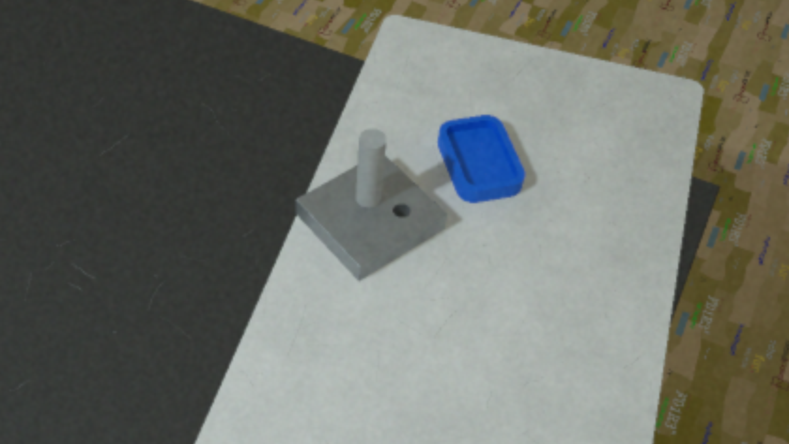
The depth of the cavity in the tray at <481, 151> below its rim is 0.010 meters.
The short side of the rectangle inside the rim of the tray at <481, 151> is 0.045 meters.
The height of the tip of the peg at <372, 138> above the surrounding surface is 0.070 meters.
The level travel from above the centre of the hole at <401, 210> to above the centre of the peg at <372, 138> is 0.030 meters.
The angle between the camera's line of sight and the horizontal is 51 degrees.
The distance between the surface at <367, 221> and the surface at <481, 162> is 0.128 meters.
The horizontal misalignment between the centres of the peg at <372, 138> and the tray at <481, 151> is 0.113 meters.
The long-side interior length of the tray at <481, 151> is 0.071 meters.
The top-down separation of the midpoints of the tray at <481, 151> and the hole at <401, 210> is 0.100 meters.
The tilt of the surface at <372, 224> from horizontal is 0 degrees.
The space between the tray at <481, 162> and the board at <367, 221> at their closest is 0.032 meters.
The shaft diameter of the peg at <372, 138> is 0.021 meters.
